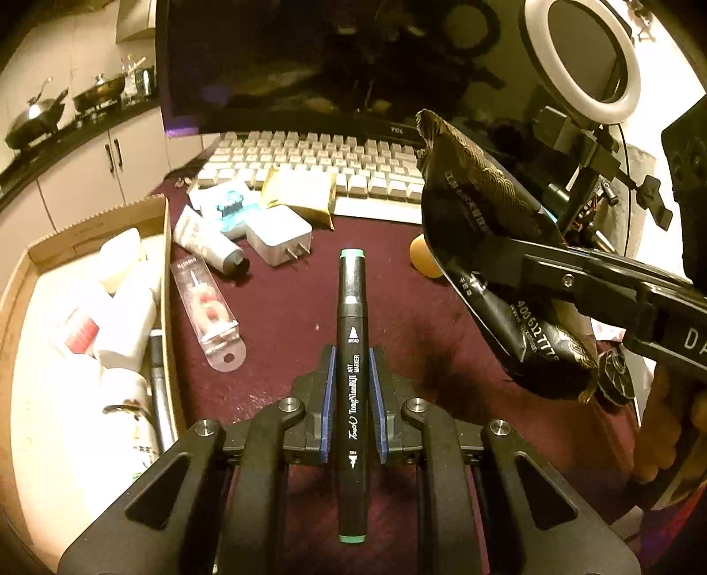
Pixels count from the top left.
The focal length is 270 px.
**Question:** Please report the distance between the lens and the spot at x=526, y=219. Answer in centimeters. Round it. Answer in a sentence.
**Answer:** In this image, the depth of the spot at x=526, y=219 is roughly 8 centimeters.

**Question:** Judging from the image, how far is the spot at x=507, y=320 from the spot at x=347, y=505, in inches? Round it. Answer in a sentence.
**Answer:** A straight line from the spot at x=507, y=320 to the spot at x=347, y=505 would be 4 inches long.

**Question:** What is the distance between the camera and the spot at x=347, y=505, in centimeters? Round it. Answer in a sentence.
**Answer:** The distance between the lens and the spot at x=347, y=505 is 8 centimeters.

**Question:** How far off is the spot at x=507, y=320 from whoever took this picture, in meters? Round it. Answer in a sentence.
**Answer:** The range from the camera to the spot at x=507, y=320 is 0.09 meters.

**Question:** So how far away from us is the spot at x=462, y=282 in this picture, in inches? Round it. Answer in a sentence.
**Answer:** The range from the camera to the spot at x=462, y=282 is 4 inches.

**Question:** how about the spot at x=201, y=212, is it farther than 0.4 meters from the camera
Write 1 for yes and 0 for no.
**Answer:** 0

